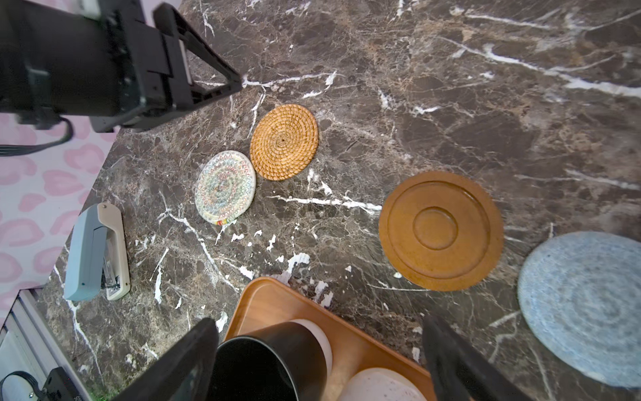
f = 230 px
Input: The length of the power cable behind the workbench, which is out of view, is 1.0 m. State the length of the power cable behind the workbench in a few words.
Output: 1.0 m
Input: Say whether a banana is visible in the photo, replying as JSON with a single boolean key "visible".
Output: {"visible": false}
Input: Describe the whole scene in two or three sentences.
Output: A dark brown marbled surface with white veins holds several round, flat mats or coasters, a blue and white stapler, and an orange-brown tray with a dark cylindrical container and a pale round item. A pink patterned material lies along the left edge. Part of a black mechanical device reaches in from the upper left, and blurry dark gripper fingers appear at the bottom.
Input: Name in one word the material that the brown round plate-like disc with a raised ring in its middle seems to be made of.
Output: Wood
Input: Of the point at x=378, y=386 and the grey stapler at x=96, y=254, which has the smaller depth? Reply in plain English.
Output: The point at x=378, y=386 is nearer the lens.
